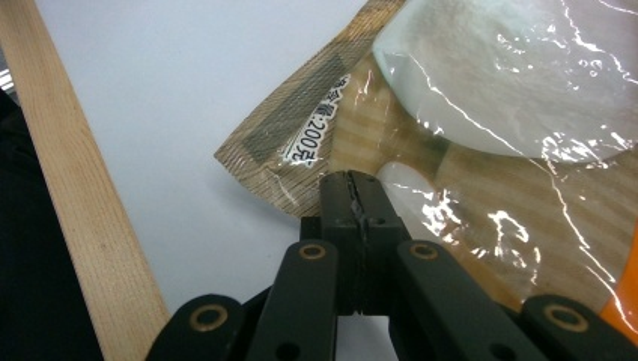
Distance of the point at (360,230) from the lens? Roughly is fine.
around 0.08 meters
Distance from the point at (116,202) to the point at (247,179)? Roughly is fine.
around 0.07 meters
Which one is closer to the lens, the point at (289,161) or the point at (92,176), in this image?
the point at (289,161)
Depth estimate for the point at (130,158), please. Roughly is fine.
around 0.13 meters
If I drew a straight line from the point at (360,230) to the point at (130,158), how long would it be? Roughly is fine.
around 0.11 meters
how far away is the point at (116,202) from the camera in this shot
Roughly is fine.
around 0.13 meters
